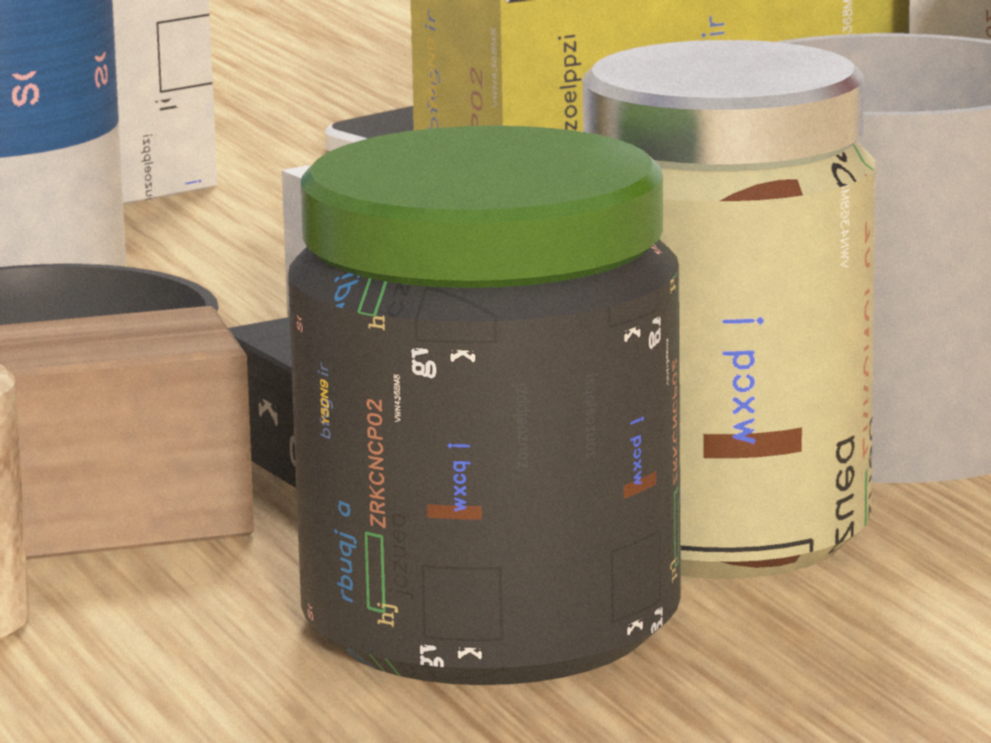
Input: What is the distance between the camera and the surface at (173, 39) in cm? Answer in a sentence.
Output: It's about 104.5 cm away.
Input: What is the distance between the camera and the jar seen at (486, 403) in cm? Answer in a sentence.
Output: It's about 67.2 cm away.
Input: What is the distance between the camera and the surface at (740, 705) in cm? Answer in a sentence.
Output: It's about 68.4 cm away.
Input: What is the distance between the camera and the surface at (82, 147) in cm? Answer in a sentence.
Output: It's about 95.2 cm away.
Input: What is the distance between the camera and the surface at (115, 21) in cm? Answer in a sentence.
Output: It's about 103.2 cm away.
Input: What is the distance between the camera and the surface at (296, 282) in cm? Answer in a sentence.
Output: It's about 69.3 cm away.
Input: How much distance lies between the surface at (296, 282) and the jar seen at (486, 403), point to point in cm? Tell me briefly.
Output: 4.8 cm or so.
